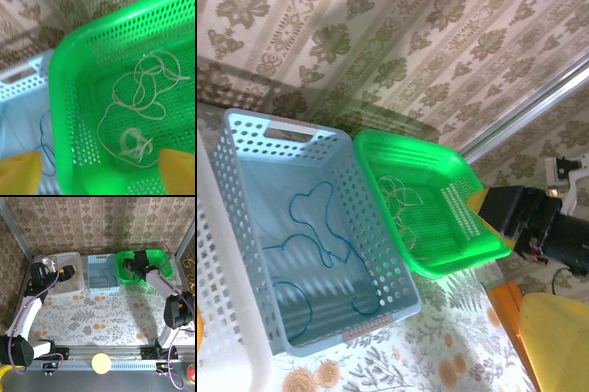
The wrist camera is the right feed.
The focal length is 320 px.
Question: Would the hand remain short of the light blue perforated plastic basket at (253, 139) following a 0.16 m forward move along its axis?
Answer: Yes.

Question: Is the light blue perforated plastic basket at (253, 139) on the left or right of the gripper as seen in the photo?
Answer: Left.

